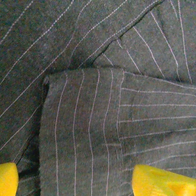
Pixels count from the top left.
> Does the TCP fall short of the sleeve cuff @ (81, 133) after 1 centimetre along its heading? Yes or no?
yes
